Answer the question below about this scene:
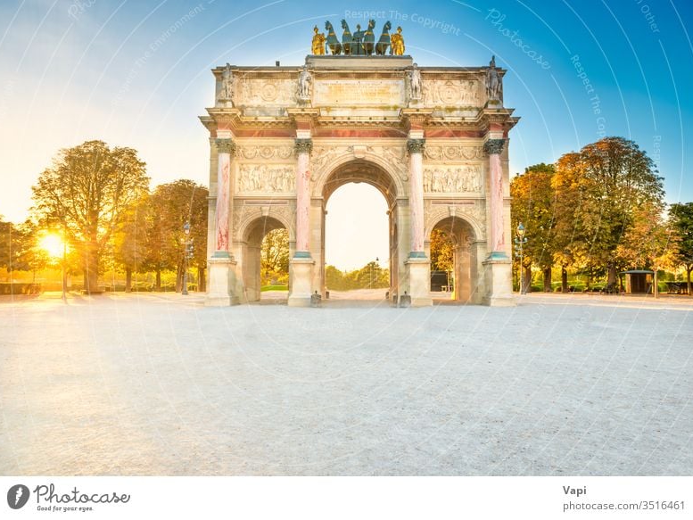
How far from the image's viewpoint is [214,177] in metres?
26.2

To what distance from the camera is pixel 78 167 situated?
108 feet

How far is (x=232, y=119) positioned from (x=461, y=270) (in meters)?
18.2

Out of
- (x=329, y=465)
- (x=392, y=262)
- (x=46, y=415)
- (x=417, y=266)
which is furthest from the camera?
(x=392, y=262)

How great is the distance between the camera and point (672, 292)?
136ft

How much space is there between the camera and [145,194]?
126 feet

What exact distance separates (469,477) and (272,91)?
26.7 meters

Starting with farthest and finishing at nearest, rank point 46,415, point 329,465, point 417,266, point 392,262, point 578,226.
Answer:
point 578,226 → point 392,262 → point 417,266 → point 46,415 → point 329,465

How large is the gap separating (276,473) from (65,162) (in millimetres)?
38980

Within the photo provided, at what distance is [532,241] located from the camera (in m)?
42.2

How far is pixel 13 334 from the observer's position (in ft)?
38.1

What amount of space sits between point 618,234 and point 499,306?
20.9m

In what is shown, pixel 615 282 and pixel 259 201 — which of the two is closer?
pixel 259 201

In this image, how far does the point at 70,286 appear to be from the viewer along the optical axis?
2113 inches

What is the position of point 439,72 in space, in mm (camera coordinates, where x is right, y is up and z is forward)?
(5841, 11806, 25632)

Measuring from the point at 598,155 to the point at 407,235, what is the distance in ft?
78.3

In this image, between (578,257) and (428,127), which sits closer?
(428,127)

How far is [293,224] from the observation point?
2546 centimetres

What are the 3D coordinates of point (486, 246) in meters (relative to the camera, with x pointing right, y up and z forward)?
(8.78, 0.84, 25.53)

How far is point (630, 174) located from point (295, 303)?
33.4m

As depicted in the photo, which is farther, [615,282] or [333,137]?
[615,282]

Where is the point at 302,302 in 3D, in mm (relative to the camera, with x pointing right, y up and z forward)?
(-2496, -2439, 23185)

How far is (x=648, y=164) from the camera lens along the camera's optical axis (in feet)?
120
